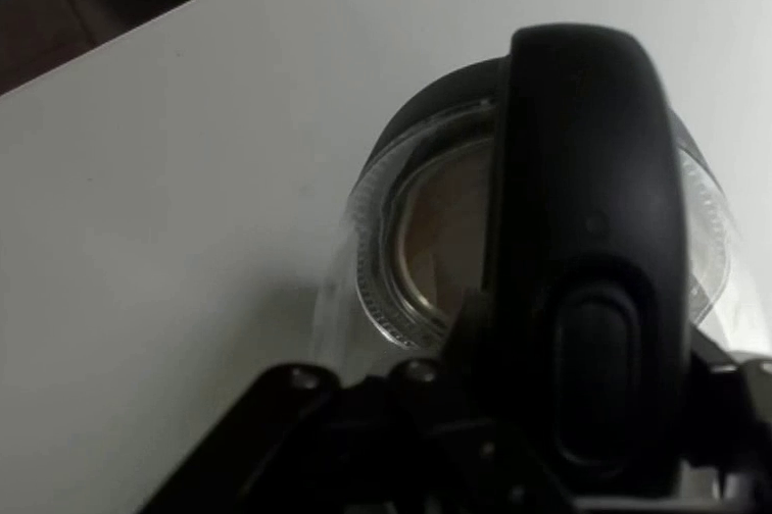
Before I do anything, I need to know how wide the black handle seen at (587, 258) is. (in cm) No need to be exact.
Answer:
4 cm.
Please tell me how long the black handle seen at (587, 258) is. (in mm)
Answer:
91 mm.
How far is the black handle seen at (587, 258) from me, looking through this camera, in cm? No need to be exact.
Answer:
13 cm.
